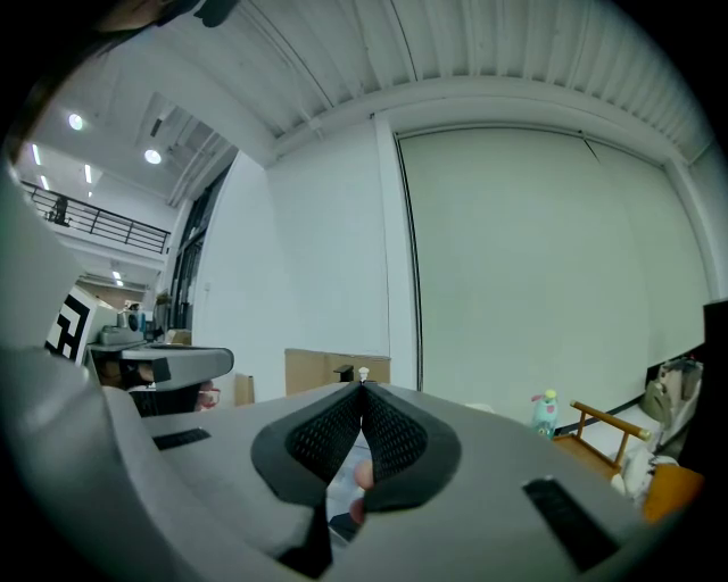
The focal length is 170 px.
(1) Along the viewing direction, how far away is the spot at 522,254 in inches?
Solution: 28.3
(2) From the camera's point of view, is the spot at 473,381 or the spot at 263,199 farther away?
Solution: spot at 263,199
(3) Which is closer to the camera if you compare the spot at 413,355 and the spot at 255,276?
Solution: spot at 413,355
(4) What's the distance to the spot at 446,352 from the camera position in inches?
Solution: 31.2
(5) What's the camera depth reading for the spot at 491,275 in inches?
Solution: 30.2
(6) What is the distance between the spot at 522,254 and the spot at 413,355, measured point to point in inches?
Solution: 31.6
